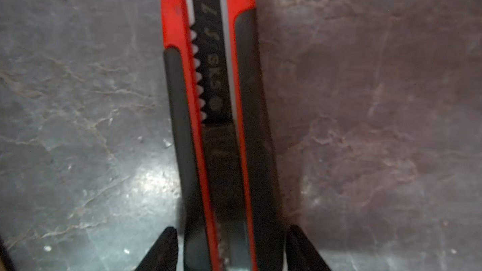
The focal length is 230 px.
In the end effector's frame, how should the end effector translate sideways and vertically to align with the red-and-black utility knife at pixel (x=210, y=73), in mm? left 5 millimetres / up 64 millimetres
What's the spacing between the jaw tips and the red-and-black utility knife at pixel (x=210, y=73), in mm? approx. 65 millimetres
